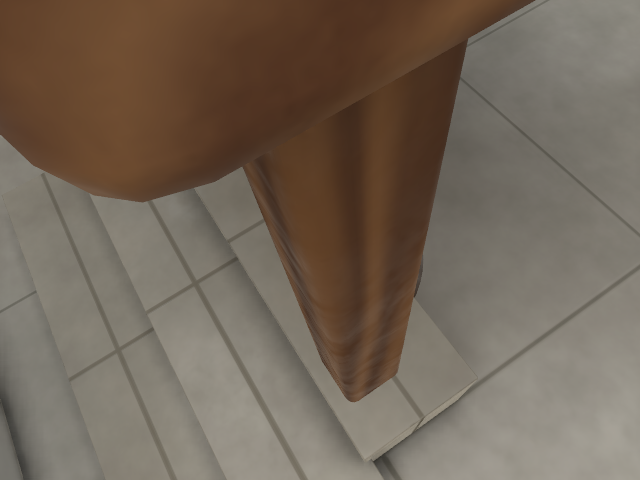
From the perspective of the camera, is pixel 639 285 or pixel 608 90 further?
pixel 608 90

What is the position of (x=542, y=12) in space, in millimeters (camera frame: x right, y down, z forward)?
(531, -543, 1148)

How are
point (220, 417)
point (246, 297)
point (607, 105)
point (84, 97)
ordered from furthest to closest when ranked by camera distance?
point (607, 105) → point (246, 297) → point (220, 417) → point (84, 97)

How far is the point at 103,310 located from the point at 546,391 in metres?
0.756

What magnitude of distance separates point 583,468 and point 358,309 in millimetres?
691

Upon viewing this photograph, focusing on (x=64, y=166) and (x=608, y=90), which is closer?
(x=64, y=166)

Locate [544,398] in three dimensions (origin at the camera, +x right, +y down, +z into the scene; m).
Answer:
(0.355, 0.250, 0.761)

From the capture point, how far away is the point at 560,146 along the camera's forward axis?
97.2 centimetres

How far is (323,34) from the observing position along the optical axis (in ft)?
0.129

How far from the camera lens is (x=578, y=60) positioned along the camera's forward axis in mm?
1070

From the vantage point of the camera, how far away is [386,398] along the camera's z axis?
2.040 ft

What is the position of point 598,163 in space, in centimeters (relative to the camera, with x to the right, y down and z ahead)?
(54.7, -15.0, 94.5)

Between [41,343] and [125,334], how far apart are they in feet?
0.631

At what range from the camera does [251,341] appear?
2.415ft

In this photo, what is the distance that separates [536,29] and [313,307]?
115.8 cm

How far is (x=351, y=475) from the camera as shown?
2.097ft

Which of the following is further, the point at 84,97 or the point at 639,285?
the point at 639,285

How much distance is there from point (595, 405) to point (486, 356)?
0.173 meters

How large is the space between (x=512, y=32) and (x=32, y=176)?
1.146 meters

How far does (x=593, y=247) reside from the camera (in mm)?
867

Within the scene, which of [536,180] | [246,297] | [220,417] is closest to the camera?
[220,417]

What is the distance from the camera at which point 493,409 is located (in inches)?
29.94

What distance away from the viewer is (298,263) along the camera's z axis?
0.182 meters
